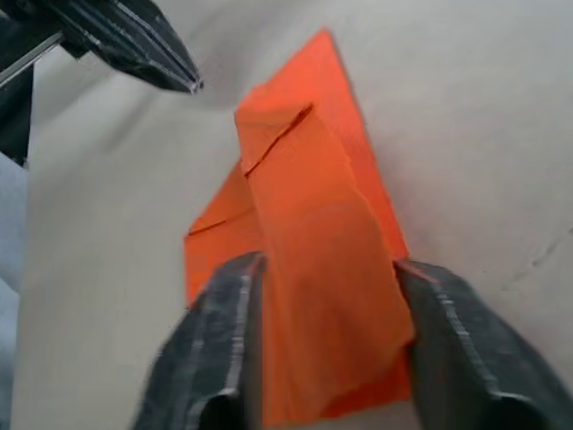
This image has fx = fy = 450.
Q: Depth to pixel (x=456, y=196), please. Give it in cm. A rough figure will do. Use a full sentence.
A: The range from the camera to pixel (x=456, y=196) is 10 centimeters.
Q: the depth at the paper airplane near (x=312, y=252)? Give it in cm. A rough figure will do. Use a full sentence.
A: From the lens, the paper airplane near (x=312, y=252) is about 11 centimeters away.
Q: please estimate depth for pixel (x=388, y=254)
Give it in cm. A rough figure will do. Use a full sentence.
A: The distance from the camera to pixel (x=388, y=254) is 10 centimeters.
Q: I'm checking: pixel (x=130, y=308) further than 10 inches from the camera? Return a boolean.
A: False
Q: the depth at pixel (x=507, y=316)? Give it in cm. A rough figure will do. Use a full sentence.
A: The estimated depth of pixel (x=507, y=316) from the camera is 8 centimeters.
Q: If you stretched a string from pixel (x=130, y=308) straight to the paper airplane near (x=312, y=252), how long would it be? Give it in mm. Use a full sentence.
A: The actual distance between pixel (x=130, y=308) and the paper airplane near (x=312, y=252) is close to 75 millimeters.
